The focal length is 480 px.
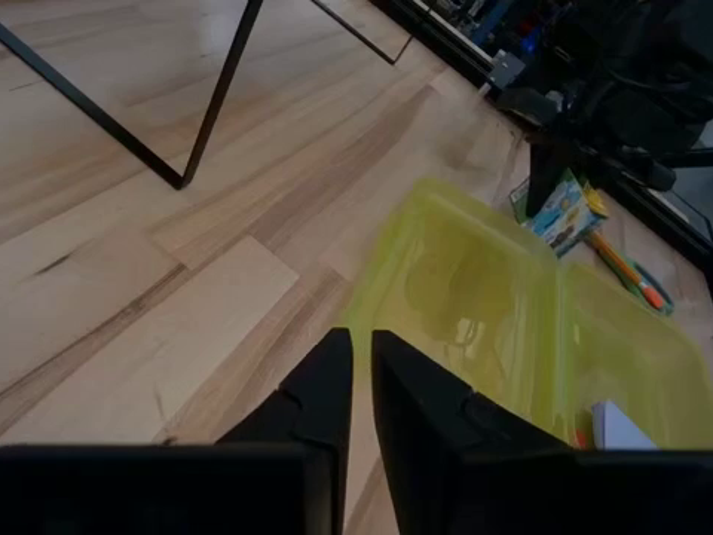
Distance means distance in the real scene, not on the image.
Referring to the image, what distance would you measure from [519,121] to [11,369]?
0.70 m

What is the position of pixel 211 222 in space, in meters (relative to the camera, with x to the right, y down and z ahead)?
(-0.089, -0.028, 0.289)

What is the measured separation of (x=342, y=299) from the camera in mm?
308

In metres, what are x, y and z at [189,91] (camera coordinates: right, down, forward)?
(-0.127, -0.133, 0.356)

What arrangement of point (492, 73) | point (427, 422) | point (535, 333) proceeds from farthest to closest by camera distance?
1. point (492, 73)
2. point (535, 333)
3. point (427, 422)

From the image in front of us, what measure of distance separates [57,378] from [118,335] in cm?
3.2

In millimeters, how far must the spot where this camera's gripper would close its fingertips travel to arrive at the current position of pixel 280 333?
163

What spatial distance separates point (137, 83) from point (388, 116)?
260 millimetres

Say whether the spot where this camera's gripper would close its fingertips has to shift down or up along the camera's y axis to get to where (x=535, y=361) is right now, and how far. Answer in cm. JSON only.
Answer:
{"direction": "down", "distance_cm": 4.8}

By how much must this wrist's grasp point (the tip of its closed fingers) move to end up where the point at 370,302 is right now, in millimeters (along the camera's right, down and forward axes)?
(7, 3, 206)

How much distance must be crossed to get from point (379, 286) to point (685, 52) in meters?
0.30

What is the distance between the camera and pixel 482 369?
33.2 centimetres

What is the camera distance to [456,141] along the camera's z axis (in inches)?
21.98

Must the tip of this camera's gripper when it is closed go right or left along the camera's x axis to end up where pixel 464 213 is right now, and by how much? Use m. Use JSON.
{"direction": "right", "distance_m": 0.093}

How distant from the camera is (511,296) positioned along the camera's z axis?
40.0 cm

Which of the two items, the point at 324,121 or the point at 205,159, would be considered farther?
the point at 324,121

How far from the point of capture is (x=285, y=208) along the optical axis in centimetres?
33.3

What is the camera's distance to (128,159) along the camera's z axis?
0.28 metres

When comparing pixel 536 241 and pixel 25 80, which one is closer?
pixel 25 80

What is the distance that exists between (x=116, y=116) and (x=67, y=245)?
113 millimetres

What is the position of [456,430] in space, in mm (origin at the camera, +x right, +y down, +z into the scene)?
(13, 21, 64)

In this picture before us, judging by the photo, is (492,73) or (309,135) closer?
(309,135)

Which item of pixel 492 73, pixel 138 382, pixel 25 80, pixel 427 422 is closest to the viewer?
pixel 427 422

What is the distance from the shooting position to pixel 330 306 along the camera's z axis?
0.30m

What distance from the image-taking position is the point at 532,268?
1.427 feet

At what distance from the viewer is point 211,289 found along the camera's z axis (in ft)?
0.85

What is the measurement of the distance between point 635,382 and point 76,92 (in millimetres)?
486
